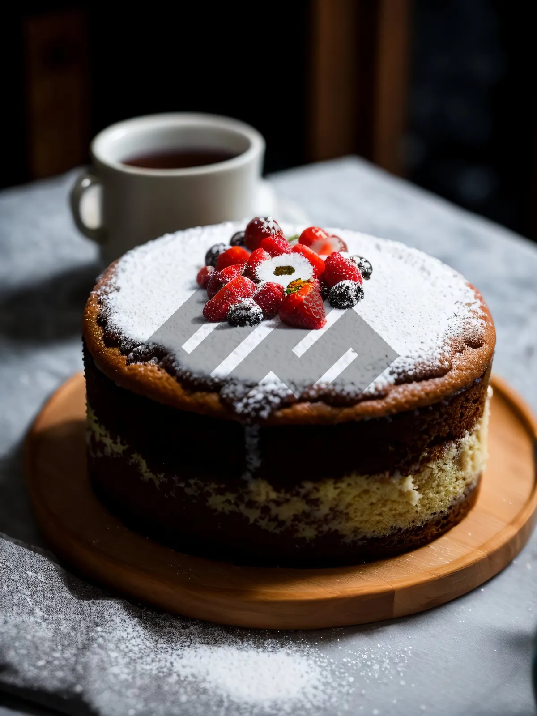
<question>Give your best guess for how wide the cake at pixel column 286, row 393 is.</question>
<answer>17.6 centimetres.</answer>
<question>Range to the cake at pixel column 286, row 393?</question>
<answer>53.0 centimetres.</answer>
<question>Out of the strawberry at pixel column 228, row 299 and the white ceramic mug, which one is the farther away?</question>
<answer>The white ceramic mug.</answer>
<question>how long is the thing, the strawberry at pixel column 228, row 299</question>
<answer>2.6 centimetres.</answer>
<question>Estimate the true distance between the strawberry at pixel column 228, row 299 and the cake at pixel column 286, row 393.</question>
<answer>6.4 centimetres.</answer>
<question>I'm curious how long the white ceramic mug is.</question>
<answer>11.9 centimetres.</answer>
